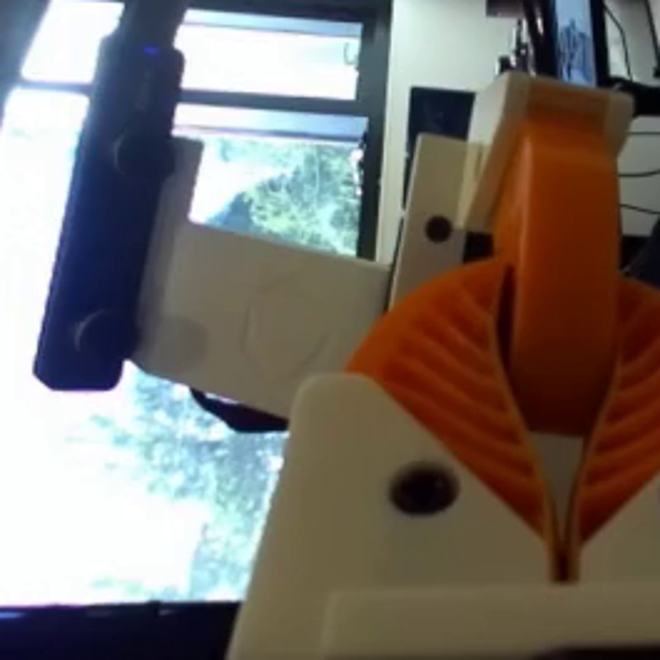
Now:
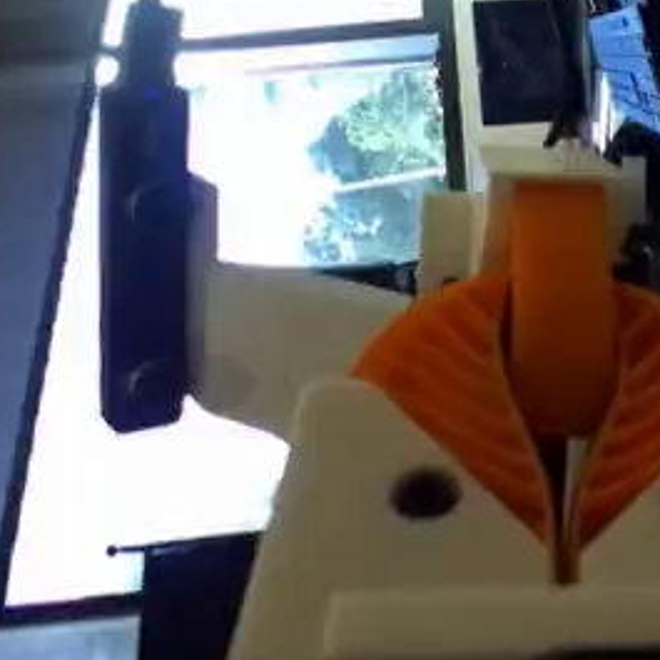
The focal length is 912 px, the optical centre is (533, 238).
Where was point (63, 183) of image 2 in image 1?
out of view
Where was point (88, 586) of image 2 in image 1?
out of view
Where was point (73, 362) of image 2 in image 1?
out of view
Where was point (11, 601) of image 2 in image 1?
out of view
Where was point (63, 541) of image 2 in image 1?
out of view
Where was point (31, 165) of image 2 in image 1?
out of view
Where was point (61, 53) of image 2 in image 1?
out of view
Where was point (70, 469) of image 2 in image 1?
out of view
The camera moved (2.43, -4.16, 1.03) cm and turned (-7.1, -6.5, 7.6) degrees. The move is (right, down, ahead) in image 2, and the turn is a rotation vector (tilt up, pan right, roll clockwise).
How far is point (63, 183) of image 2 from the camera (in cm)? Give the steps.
Match in image 1: out of view, so can't triangulate
Depth ~ 213.7 cm
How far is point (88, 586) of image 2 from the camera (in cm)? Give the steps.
Match in image 1: out of view, so can't triangulate
Depth ~ 182.2 cm
